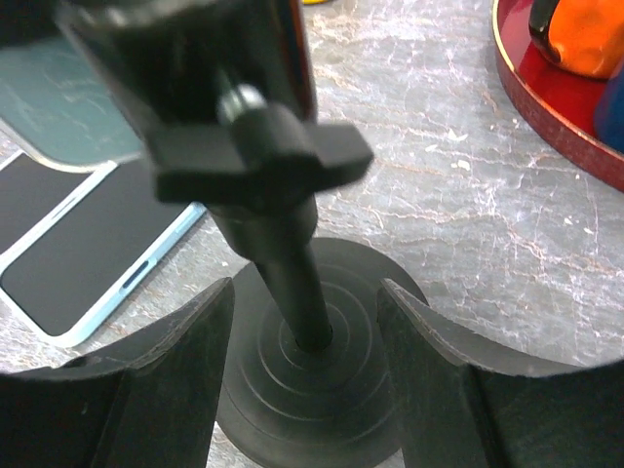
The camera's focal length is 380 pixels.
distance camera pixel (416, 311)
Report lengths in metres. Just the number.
0.107

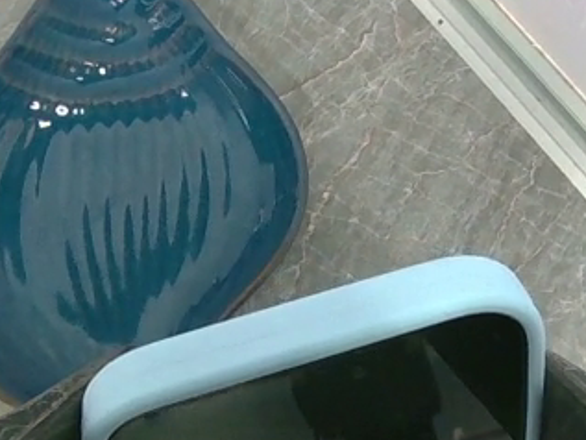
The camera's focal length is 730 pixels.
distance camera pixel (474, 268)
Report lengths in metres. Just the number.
0.113

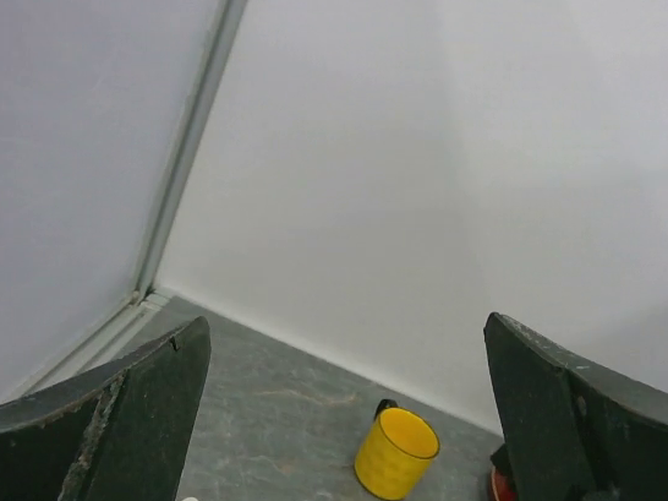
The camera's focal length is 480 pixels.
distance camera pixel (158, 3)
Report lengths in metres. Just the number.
0.525

